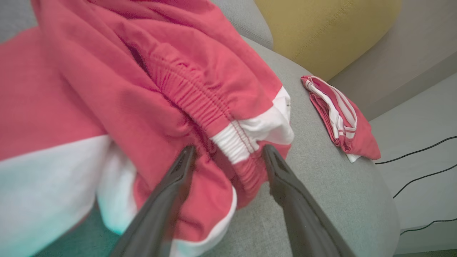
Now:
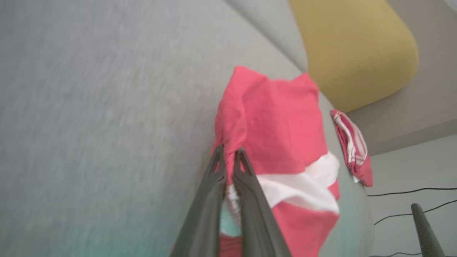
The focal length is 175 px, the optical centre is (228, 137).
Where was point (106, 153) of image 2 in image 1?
out of view
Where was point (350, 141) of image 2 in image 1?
[333, 109]
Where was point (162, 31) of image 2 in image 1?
out of view
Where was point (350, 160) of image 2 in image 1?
[336, 135]
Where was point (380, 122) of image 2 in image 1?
[374, 77]
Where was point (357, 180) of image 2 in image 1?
[354, 157]
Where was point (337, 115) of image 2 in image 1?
[308, 81]
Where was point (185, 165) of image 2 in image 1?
out of view
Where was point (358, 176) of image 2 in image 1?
[355, 153]
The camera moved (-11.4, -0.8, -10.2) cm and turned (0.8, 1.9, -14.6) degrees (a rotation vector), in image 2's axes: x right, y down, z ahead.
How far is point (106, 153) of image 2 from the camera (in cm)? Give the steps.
In image 1: out of view, so can't triangulate
Depth ≈ 8.9 cm
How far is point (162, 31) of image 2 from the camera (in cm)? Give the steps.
In image 1: out of view, so can't triangulate
Depth ≈ 14.3 cm
